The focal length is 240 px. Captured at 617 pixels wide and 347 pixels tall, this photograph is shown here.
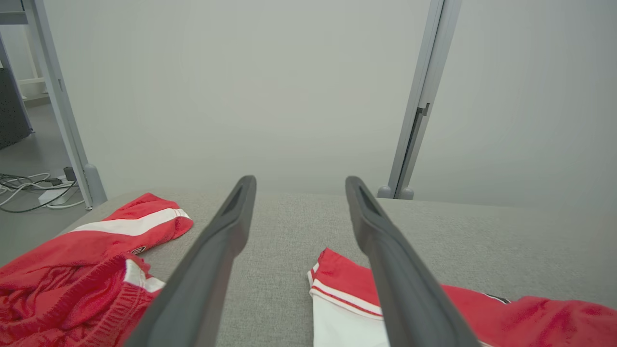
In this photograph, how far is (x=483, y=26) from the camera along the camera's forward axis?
54.8cm

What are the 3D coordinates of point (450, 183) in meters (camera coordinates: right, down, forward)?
(0.444, 0.050, 0.733)

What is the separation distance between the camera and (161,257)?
0.282 meters

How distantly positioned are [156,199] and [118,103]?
476 millimetres

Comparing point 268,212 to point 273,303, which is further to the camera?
point 268,212

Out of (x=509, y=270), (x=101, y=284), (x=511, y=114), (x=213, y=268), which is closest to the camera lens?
(x=213, y=268)

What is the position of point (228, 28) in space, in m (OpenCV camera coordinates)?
(-0.199, -0.345, 0.574)

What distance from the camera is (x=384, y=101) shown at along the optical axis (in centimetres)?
63.3

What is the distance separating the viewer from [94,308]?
19.8 centimetres

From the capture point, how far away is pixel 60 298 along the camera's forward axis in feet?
0.600

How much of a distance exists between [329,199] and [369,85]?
350 millimetres

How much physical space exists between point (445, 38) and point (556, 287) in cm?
55.2

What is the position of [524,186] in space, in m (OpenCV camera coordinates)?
(0.680, 0.061, 0.724)

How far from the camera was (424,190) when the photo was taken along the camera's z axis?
0.748m

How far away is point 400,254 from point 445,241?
0.327 meters

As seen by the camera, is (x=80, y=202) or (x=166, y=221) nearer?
(x=166, y=221)

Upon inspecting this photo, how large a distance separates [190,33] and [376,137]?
1.845 feet

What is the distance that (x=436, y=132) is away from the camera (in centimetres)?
66.5

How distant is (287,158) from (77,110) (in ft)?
2.133

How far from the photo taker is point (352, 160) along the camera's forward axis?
70.8 centimetres

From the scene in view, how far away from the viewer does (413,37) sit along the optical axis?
56.7 cm

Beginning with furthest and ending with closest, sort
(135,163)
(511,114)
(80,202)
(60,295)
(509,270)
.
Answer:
(80,202), (135,163), (511,114), (509,270), (60,295)

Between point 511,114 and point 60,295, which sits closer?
point 60,295
